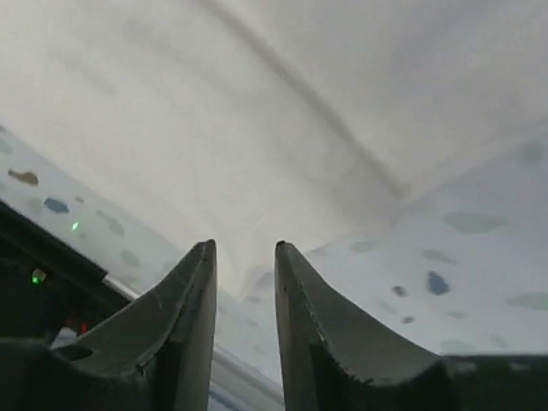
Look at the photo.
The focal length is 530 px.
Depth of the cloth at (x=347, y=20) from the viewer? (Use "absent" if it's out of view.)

around 15.4 centimeters

